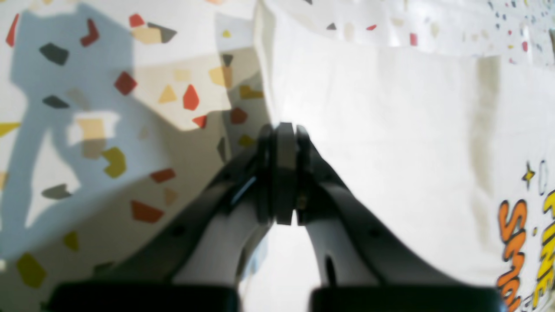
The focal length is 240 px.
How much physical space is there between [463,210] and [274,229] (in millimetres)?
168

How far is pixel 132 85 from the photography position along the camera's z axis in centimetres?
10.6

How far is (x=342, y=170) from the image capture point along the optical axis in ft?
0.479

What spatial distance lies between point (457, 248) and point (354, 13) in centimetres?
19.8

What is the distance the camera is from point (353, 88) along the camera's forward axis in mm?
150

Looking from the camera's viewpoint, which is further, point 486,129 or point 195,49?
point 486,129

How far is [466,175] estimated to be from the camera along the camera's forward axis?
0.194 m

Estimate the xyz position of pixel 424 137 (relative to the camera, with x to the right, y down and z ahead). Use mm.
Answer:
(106, -16, 175)

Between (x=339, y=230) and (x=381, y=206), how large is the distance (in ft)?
0.342

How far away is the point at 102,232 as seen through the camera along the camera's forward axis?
0.334ft

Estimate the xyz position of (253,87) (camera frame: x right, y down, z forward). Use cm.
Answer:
(-1.6, -3.9, 12.7)

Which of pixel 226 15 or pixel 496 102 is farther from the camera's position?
pixel 496 102

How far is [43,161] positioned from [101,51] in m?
0.052

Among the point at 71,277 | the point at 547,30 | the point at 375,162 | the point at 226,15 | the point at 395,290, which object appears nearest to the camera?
the point at 395,290

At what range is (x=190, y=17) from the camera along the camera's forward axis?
0.377 feet

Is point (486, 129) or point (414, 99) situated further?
point (486, 129)

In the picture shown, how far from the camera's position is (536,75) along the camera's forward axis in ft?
0.829

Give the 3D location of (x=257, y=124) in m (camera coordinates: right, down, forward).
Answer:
(-0.013, -0.019, 0.128)

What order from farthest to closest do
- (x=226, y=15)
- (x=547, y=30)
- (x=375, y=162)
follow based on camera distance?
(x=547, y=30)
(x=375, y=162)
(x=226, y=15)

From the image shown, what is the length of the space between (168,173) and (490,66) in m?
0.283

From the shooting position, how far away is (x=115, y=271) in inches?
2.02

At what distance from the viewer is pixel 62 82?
0.096m

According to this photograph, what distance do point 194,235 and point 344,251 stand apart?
0.136 feet
